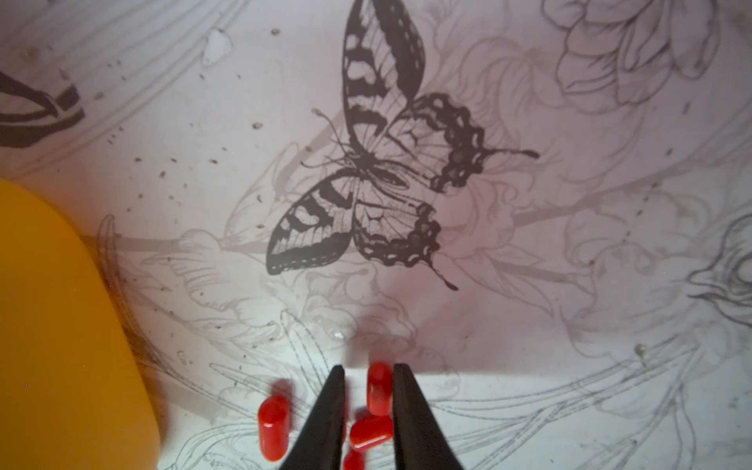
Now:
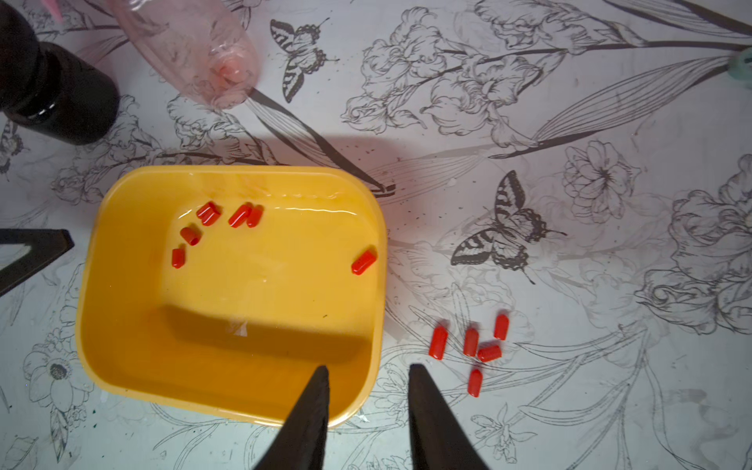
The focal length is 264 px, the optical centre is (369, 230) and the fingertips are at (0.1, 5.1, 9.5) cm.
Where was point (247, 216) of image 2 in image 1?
out of view
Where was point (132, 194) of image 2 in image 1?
out of view
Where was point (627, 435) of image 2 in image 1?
out of view
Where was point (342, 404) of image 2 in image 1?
out of view
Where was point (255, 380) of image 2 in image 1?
out of view
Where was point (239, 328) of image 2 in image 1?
out of view
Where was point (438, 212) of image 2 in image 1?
[206, 149]
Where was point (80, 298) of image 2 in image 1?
out of view
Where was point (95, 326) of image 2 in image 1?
out of view
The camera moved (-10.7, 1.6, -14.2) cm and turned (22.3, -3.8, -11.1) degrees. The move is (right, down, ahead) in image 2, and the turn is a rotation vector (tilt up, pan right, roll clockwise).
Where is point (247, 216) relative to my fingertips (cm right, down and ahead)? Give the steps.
Same point in image 1: out of view, so can't triangulate
Depth by eye ≈ 25.9 cm
Right of the camera = (x - centre x) · depth / focal length = (247 - 369) · 25.9 / 264 = -12.0 cm
Down from the camera = (y - centre y) · depth / focal length = (216 - 230) · 25.9 / 264 = -1.4 cm
From the fingertips = (right, down, depth) - fingertips = (-12.0, -1.4, 25.9) - (0.1, 5.1, 9.5) = (-12.1, -6.5, 16.4) cm
Between the fingers? no
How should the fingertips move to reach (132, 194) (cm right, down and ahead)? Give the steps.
Same point in image 1: out of view, so can't triangulate
Depth by eye ≈ 22.9 cm
Right of the camera ≈ -20.6 cm
Down from the camera ≈ -2.9 cm
From the fingertips = (right, down, depth) - fingertips = (-20.6, -2.9, 22.9) - (0.1, 5.1, 9.5) = (-20.7, -8.0, 13.4) cm
Between the fingers? no
